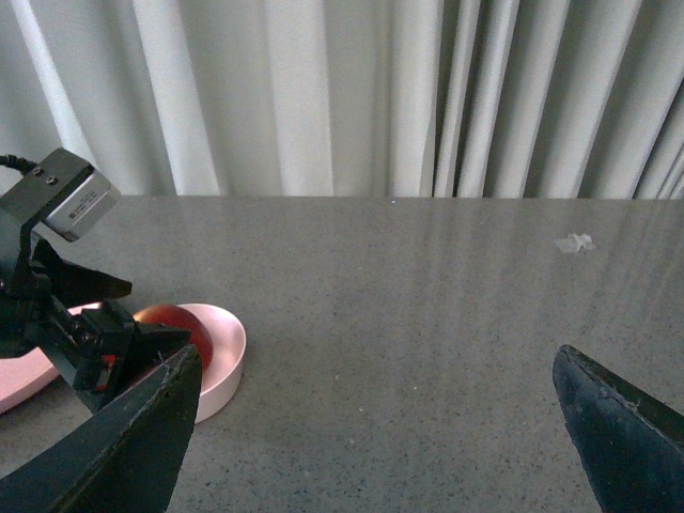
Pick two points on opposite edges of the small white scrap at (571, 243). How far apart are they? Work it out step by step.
Real span ≈ 5.1 cm
Opposite edges: (556, 243), (593, 243)
Apparent span = 593 - 556 = 37 px
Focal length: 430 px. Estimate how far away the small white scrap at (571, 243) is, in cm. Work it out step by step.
Depth = focal length · real span / apparent span = 430 · 5.1 / 37 = 59.3 cm
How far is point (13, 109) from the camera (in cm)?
68.5
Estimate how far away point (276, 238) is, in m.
0.605
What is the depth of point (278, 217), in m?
0.665
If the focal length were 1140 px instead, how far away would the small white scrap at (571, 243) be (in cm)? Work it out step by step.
Depth = focal length · real span / apparent span = 1140 · 5.1 / 37 = 157.1 cm
